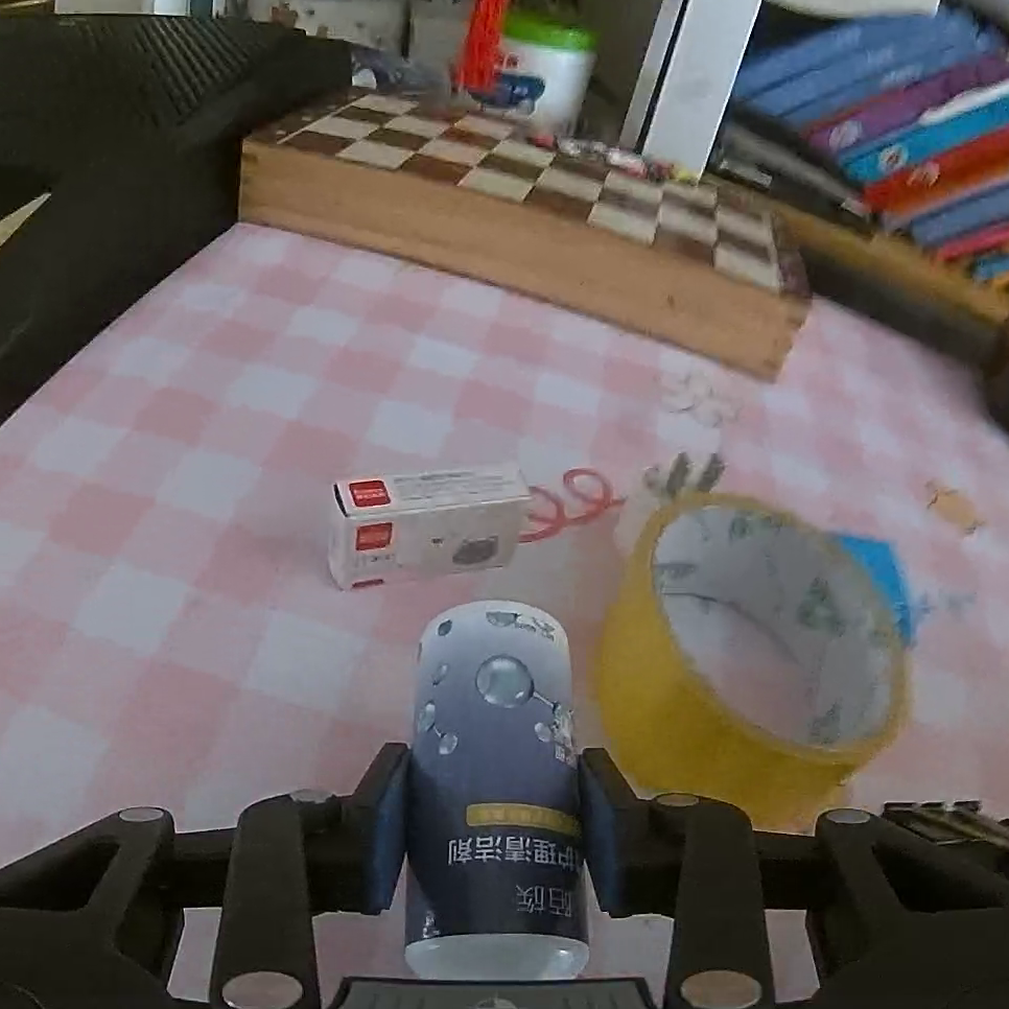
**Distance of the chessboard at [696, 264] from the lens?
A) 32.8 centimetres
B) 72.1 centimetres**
A

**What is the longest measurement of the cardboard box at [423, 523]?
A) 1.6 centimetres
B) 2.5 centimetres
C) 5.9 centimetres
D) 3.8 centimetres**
C

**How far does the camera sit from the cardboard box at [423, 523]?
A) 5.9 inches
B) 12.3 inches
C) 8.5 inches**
C

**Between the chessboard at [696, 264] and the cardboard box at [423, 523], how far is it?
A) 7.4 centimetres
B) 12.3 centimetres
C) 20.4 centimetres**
C

